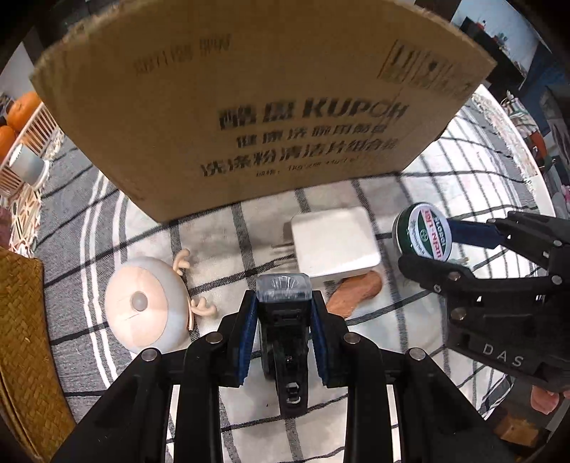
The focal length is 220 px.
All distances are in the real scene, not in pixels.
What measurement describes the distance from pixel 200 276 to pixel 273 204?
7.8 centimetres

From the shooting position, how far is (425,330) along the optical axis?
14.8 cm

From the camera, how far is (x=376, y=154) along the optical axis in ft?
0.48

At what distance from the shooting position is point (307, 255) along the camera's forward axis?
5.28 inches

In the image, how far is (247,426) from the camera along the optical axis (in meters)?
0.11

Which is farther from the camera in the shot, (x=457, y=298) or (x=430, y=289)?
(x=430, y=289)

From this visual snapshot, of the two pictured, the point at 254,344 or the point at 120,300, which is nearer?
the point at 120,300

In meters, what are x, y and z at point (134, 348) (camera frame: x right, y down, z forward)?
(-0.100, 0.076, 0.104)

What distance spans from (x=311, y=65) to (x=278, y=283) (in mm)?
101

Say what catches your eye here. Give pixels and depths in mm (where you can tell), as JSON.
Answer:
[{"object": "white square plug-in charger", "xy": [333, 246], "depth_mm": 136}, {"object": "woven straw mat", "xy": [24, 342]}]

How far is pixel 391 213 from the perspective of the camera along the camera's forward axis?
179 mm

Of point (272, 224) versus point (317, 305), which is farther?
point (272, 224)

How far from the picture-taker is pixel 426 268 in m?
0.11

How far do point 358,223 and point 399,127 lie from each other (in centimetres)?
7.1

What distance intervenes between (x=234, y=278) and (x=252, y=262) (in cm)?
1.7

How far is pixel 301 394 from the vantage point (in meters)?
0.10

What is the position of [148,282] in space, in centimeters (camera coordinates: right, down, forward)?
(-8.5, 3.1, 11.5)

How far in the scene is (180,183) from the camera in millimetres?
115
